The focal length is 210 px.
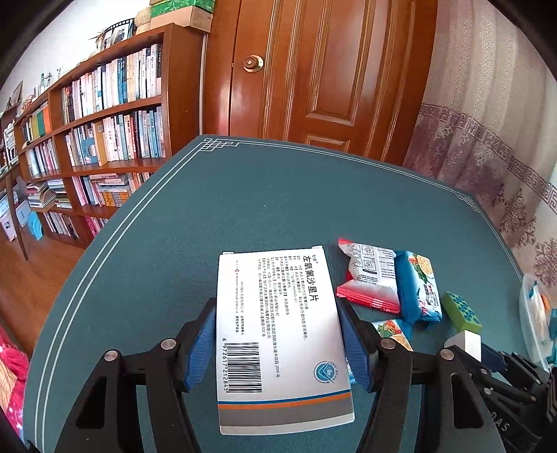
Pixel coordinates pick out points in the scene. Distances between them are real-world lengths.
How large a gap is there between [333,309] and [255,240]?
5.42 inches

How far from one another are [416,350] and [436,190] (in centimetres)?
40.7

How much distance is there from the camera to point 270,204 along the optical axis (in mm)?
273

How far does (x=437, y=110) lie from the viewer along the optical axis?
0.422 meters

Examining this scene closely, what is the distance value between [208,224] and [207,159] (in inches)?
7.32

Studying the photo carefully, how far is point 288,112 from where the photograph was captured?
69.1cm

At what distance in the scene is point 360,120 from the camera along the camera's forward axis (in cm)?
68.4

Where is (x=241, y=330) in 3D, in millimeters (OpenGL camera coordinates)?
(-19, -42, -99)

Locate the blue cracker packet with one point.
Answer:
(393, 333)

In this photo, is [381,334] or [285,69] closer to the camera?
[381,334]

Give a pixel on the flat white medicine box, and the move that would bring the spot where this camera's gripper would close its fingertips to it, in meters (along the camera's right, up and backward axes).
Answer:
(279, 335), offset (0.000, -0.009, 0.033)

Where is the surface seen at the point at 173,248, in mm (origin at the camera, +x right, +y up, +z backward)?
(-112, -4, -206)

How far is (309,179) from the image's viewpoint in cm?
33.1

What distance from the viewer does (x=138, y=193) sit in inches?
10.52

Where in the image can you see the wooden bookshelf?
(104, 139)

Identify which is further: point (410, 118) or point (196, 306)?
point (410, 118)

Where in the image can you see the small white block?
(465,340)

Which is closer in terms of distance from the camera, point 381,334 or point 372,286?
point 381,334

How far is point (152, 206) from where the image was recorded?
0.251 metres

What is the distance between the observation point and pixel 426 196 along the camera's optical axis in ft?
1.180

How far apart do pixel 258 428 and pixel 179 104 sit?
798 mm
